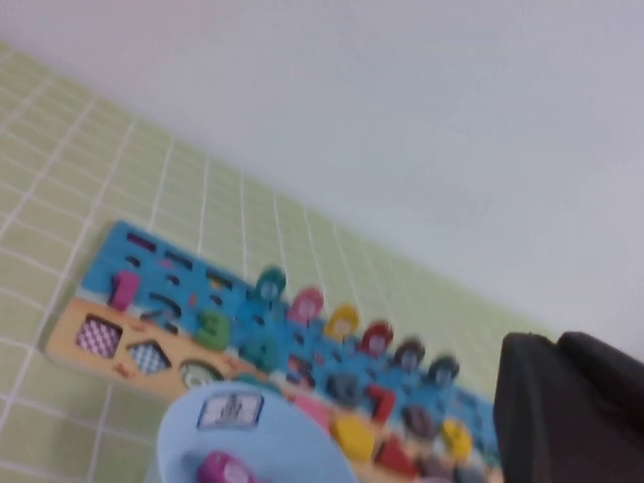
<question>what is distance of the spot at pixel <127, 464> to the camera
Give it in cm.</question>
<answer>31.6 cm</answer>
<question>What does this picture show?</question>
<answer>A colourful toy puzzle board and a light blue dish holding small items sit on a pale wood-look surface, with a dark gripper part at the right edge.</answer>
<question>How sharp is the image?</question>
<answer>Blurry and soft</answer>
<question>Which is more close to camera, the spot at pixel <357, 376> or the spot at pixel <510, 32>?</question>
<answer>the spot at pixel <357, 376></answer>
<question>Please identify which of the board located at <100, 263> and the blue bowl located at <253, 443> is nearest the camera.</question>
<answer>the blue bowl</answer>
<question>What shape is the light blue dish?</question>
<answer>It is rounded.</answer>
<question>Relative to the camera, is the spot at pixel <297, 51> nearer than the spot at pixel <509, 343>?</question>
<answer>nope</answer>
